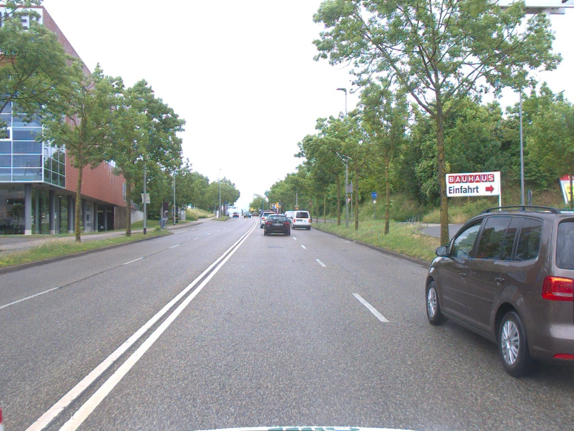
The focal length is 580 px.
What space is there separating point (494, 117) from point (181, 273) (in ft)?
144

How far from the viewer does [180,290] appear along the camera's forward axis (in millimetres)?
11854

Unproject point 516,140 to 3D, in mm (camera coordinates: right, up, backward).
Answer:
(19157, 5939, -48408)

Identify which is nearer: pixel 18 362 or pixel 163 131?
pixel 18 362

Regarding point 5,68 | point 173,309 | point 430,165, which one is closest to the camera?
point 173,309

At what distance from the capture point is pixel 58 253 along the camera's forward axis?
76.6ft

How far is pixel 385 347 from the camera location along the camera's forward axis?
682 cm

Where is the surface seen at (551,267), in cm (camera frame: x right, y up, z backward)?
(235, -44, -516)

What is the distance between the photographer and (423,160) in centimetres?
5662

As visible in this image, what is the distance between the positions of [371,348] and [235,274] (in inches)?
327

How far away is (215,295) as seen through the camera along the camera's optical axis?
35.6 ft

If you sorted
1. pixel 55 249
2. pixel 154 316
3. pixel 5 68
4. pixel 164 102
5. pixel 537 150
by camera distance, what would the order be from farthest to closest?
pixel 164 102
pixel 537 150
pixel 55 249
pixel 5 68
pixel 154 316

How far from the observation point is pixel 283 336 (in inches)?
291

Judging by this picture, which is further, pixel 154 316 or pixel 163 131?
pixel 163 131

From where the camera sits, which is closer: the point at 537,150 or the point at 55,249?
the point at 55,249

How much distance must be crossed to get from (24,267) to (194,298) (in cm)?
1077

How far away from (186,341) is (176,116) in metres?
33.1

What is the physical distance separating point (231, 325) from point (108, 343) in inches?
67.6

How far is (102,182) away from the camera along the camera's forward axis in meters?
73.4

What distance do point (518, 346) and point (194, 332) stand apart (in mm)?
3952

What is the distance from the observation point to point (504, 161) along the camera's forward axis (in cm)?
4850

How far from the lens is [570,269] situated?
4.99 metres

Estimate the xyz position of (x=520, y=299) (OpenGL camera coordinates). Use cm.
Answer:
(229, -78, -571)
